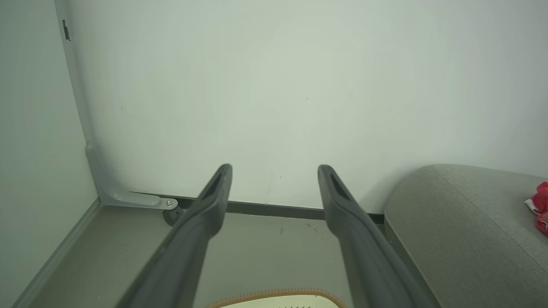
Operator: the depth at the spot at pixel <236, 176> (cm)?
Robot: 67.1 cm
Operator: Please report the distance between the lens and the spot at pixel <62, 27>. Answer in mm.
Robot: 414 mm
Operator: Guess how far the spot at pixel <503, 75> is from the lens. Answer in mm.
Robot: 558 mm
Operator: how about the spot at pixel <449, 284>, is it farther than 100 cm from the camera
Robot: no
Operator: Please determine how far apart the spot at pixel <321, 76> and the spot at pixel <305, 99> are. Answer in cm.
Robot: 6.7 cm
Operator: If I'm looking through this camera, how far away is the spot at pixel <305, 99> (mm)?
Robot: 566 mm
